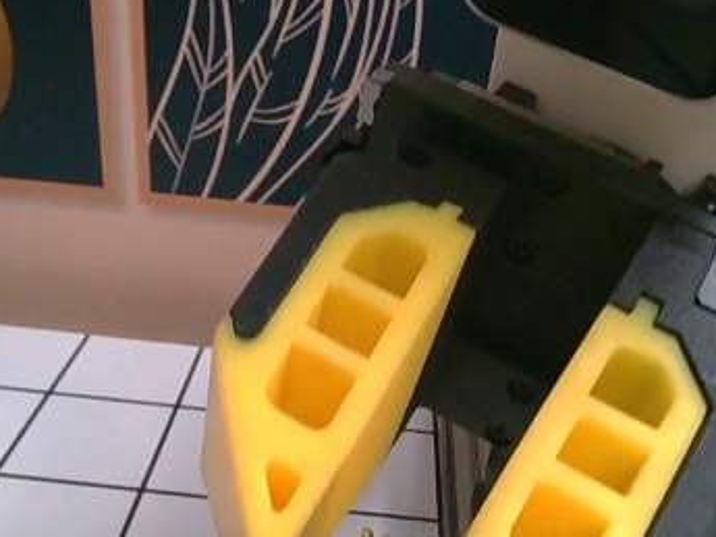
Operator: Please compare the spot at x=494, y=509 and the spot at x=453, y=378 and say which is nearer to the camera.
Robot: the spot at x=494, y=509
Operator: Could you tell me how far apart the spot at x=358, y=318 and the spot at x=212, y=21 really are? Roughly is fine.
Robot: 23 inches
Operator: Quick one: the spot at x=212, y=21 nearer the lens than the spot at x=358, y=318? Return a boolean.
Robot: false
